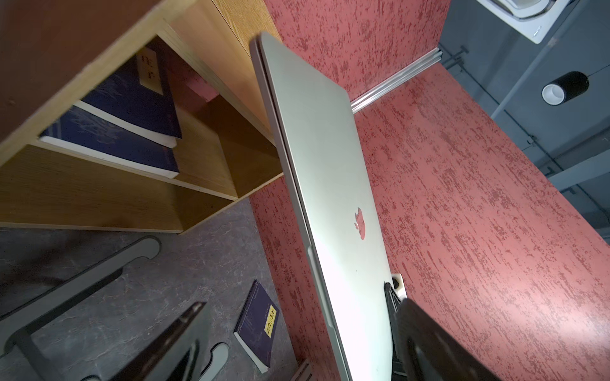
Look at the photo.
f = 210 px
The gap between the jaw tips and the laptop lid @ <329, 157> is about 125 millimeters.
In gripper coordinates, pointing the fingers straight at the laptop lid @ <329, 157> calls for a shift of 24 millimeters to the right and 25 millimeters up.
